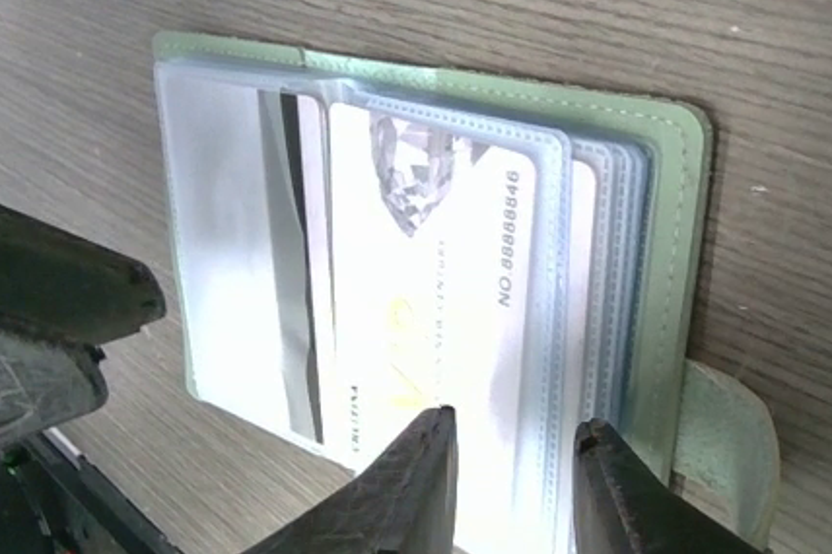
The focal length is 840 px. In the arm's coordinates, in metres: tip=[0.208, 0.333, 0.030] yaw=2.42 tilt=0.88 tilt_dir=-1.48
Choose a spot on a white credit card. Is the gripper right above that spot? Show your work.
White credit card: at (432, 189)
Spot straight below the gripper: (547, 420)
Offset right in the picture ≈ -0.026 m
Offset up in the picture ≈ 0.040 m
Picture right, in the arm's axes = (cos(yaw), sin(yaw)) = (cos(2.42), sin(2.42)) = (-0.751, 0.661)
Picture up, in the arm's axes = (-sin(yaw), cos(yaw)) = (-0.661, -0.751)
Move = offset right * picture right + offset up * picture up = -0.026 * (-0.751, 0.661) + 0.040 * (-0.661, -0.751) = (-0.007, -0.047) m
New position = tip + move = (0.208, 0.333) + (-0.007, -0.047) = (0.201, 0.286) m
Distance to move = sqrt((-0.007)^2 + (-0.047)^2) = 0.048 m
Lined up (within 0.02 m)? 0.048 >= 0.02, so no
